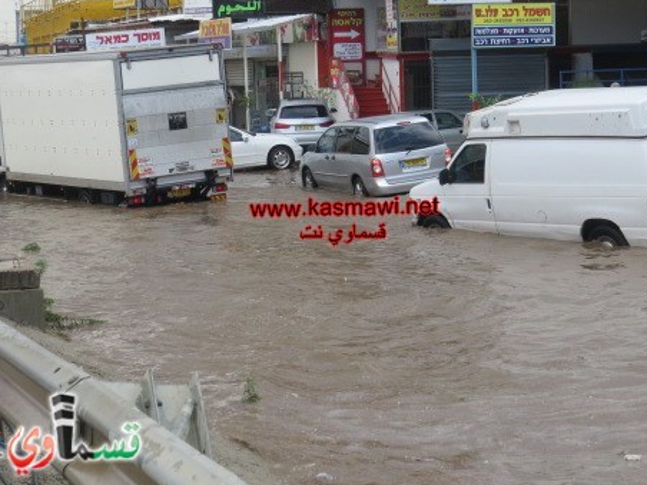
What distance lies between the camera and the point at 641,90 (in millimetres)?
16297

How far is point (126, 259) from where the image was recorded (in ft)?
65.5

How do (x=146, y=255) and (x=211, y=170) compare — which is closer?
(x=146, y=255)

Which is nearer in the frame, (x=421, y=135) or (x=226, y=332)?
(x=226, y=332)

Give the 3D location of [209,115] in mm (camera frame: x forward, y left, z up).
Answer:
(26785, 2363, 2646)

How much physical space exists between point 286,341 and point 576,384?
3506mm

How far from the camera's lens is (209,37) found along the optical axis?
4025cm

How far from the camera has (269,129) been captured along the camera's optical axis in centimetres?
3751

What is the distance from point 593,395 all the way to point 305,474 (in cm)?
284

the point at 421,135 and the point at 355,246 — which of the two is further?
the point at 421,135

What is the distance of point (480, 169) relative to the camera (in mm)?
18357

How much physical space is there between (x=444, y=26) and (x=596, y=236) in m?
23.8

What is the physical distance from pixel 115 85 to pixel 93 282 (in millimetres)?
8741

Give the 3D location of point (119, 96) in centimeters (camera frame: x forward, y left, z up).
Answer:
(2572, 406, 291)

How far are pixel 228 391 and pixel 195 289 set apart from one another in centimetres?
583

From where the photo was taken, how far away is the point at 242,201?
90.8 feet

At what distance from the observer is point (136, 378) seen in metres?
11.5

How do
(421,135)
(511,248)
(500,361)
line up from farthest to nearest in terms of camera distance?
1. (421,135)
2. (511,248)
3. (500,361)

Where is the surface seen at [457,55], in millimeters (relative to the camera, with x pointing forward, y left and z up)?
(38291, -3988, 5587)

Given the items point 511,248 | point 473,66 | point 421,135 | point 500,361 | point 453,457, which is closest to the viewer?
point 453,457

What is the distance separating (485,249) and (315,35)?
2643cm

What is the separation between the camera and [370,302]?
15.2 m

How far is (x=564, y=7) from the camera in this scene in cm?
4058
